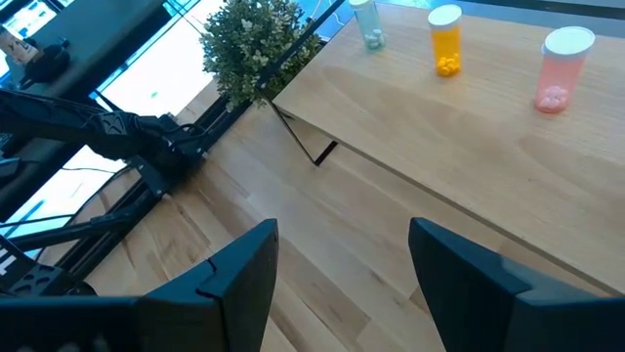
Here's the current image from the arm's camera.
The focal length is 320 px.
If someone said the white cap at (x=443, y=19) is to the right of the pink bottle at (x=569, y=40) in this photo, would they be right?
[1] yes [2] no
2

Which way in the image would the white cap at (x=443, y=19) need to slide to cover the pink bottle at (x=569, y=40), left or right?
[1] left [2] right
2

